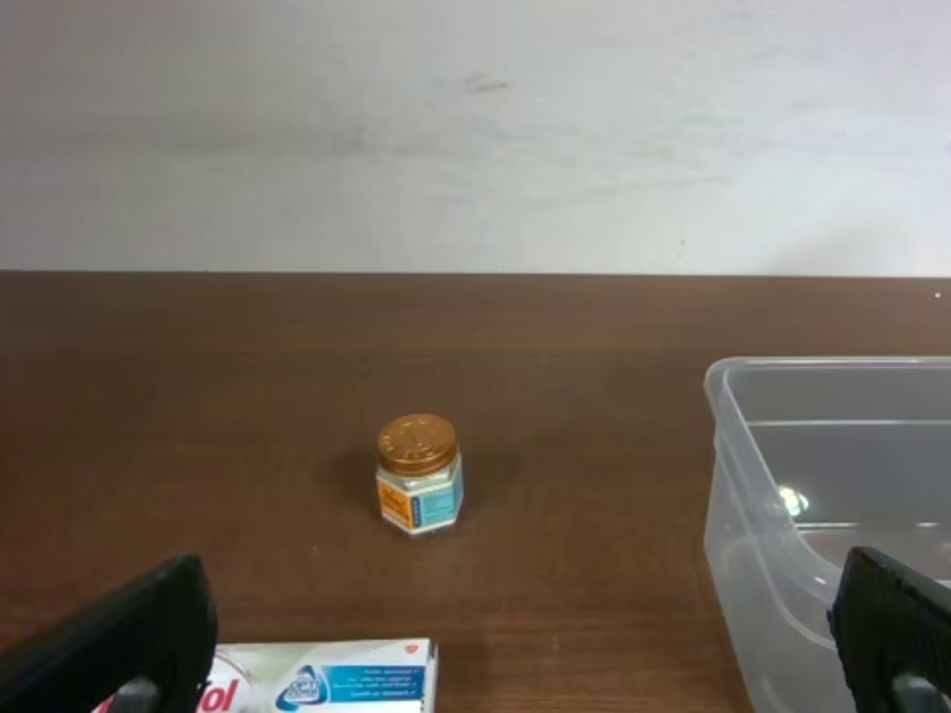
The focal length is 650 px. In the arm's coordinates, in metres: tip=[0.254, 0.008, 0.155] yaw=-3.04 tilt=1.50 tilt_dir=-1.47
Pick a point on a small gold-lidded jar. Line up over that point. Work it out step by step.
Small gold-lidded jar: at (421, 458)
Going straight down, the gripper lands: below the image
Gap right in the image: about -0.053 m
Gap up in the image: about 0.186 m
Image right, in the arm's axes = (cos(yaw), sin(yaw)) = (cos(-3.04), sin(-3.04)) = (-0.995, -0.101)
Image up, in the arm's axes = (-sin(yaw), cos(yaw)) = (0.101, -0.995)
Move = gap right * image right + gap up * image up = -0.053 * (-0.995, -0.101) + 0.186 * (0.101, -0.995) = (0.072, -0.180) m
Target = tip + move = (0.254, 0.008) + (0.072, -0.180) = (0.326, -0.172) m
Length of the move = sqrt(0.072^2 + (-0.180)^2) = 0.194 m
Lined up to begin with (within 0.02 m)? 0.194 >= 0.02, so no
